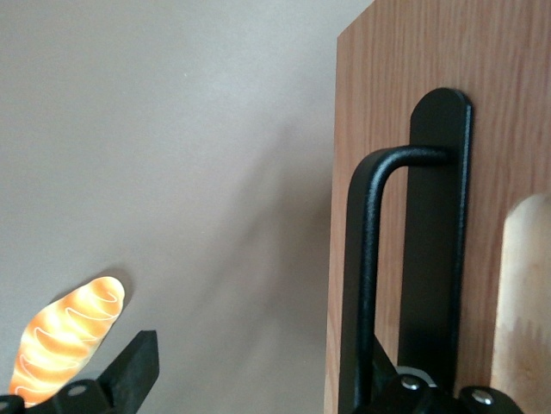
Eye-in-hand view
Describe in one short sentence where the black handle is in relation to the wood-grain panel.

The black handle is mounted on the front of the wood-grain panel.

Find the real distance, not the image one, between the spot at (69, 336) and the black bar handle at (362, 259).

Approx. 31.7 centimeters.

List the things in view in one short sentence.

In view are a plain grey surface, a wood-grain panel, a black handle, black gripper parts with screws, a glowing orange rounded piece and a pale rounded piece.

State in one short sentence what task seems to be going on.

The gripper seems to be reaching for a handle to open a wooden door or panel.

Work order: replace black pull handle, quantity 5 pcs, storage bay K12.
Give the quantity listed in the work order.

5 pcs

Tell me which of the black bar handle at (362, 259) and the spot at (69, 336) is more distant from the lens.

The spot at (69, 336).

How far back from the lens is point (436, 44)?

Approx. 12.9 centimeters.

